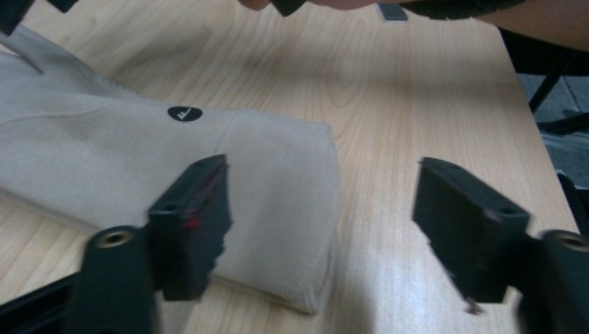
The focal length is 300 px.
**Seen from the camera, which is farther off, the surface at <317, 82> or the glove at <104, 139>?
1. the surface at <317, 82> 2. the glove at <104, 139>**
1

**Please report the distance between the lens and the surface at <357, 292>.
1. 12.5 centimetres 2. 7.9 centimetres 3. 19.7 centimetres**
1

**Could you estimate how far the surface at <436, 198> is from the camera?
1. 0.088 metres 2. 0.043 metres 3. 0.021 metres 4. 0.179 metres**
1

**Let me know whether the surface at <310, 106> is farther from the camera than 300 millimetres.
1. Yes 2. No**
2

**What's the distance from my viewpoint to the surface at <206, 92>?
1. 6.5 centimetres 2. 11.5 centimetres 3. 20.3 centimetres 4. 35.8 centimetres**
3

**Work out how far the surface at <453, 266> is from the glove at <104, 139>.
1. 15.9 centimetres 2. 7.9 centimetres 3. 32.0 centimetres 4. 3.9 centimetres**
1

